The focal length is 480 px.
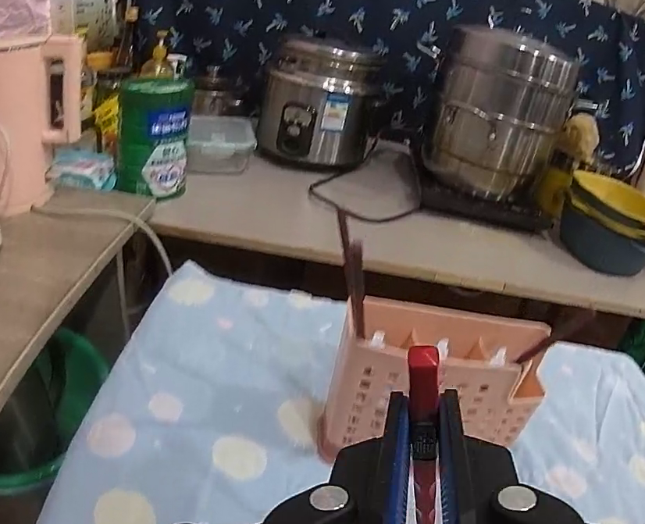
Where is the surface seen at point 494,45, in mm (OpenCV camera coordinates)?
(290, -392, 757)

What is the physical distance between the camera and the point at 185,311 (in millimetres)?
555

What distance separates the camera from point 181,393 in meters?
0.445

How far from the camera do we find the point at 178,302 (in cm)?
56.9

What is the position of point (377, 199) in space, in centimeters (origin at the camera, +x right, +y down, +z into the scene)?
(10.4, -12.0, 91.4)

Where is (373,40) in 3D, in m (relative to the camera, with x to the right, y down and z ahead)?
(0.106, -0.544, 1.093)

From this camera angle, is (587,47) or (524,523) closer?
(524,523)

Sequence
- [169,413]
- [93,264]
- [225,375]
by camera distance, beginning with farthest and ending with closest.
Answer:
[93,264]
[225,375]
[169,413]

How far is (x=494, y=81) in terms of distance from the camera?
774 millimetres

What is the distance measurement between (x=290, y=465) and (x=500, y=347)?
21.8 cm

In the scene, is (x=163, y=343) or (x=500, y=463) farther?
(x=163, y=343)

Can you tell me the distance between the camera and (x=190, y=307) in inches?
22.30

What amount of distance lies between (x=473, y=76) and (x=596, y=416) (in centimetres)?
61.4

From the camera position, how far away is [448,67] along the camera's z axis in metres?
0.840

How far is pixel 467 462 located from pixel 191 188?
802mm

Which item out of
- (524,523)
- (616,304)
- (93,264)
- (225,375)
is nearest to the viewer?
(524,523)

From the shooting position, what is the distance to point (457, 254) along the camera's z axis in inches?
30.20

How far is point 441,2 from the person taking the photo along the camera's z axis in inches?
40.03

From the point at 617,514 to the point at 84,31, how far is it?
1.298 m

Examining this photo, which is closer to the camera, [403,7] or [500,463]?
[500,463]

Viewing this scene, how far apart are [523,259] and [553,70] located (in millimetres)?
356

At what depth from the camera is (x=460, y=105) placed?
82.4 centimetres

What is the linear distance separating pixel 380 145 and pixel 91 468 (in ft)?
3.492
